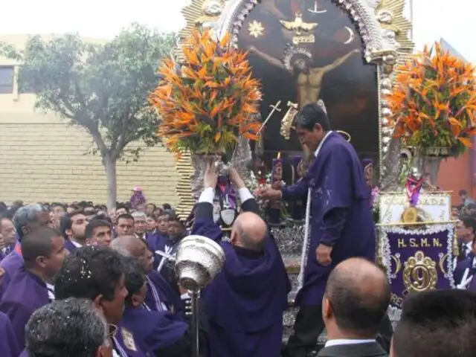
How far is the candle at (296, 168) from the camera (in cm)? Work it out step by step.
Opposite edges: (295, 155), (295, 182)
Actual size ≈ 27.2 cm
Size in pixels = 182 - 155 = 27 px
Focal length ≈ 670 px
Depth = focal length * actual size / size in pixels = 670 * 27.2 / 27 = 675.0 cm
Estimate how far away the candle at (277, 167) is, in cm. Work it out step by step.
Opposite edges: (278, 152), (277, 181)
Actual size ≈ 28.5 cm
Size in pixels = sqrt((278 - 277)^2 + (181 - 152)^2) = 29 px
Depth = focal length * actual size / size in pixels = 670 * 28.5 / 29 = 658.4 cm
